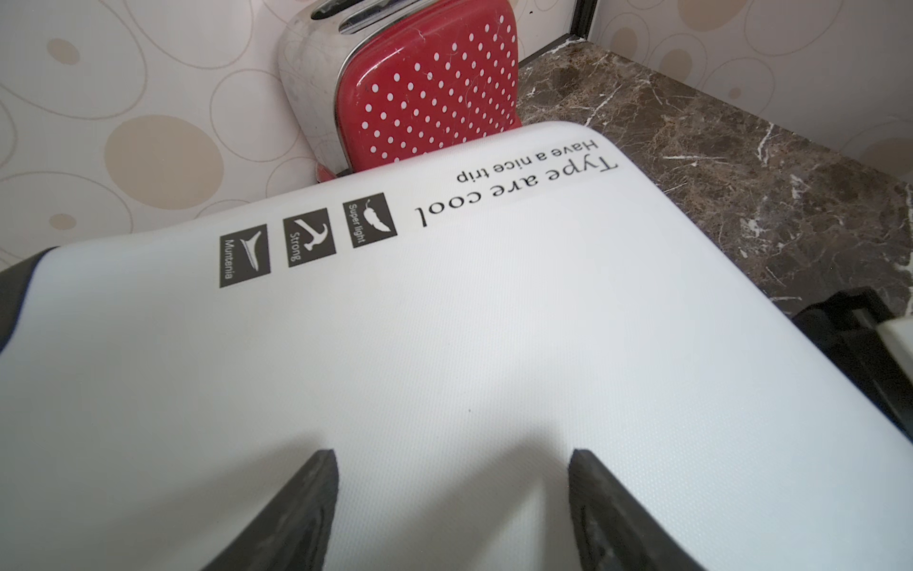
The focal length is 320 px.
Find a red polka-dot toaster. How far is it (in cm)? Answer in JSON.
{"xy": [397, 74], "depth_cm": 30.1}
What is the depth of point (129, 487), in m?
0.101
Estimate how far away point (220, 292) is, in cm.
13.3
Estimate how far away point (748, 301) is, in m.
0.123
